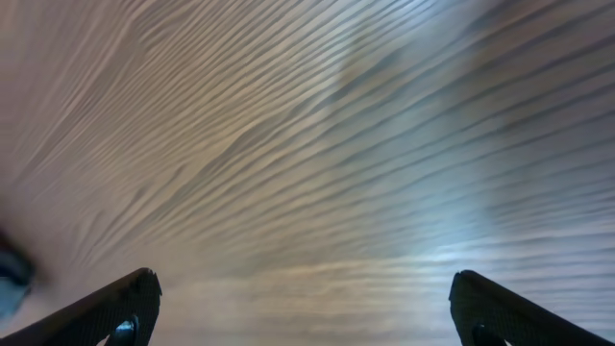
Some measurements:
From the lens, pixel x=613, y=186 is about 14.3 cm away.
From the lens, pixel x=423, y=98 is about 16.0 cm away.
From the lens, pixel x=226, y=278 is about 31.5 cm away.
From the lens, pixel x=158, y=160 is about 27.3 cm away.
